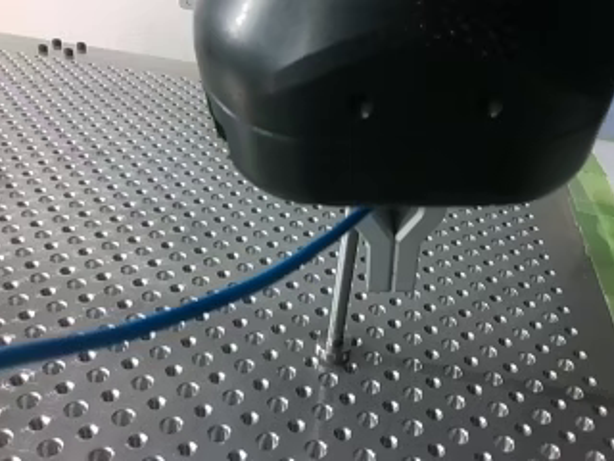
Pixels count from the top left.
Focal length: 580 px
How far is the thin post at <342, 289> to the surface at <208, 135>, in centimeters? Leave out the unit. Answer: 28.9
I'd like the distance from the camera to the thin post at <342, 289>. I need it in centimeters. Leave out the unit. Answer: 26.6
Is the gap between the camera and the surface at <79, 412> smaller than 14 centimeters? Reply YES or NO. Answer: NO
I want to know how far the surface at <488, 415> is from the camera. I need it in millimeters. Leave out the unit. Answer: 259
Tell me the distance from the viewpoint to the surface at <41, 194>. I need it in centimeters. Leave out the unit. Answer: 39.8
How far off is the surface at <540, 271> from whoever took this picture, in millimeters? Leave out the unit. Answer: 371
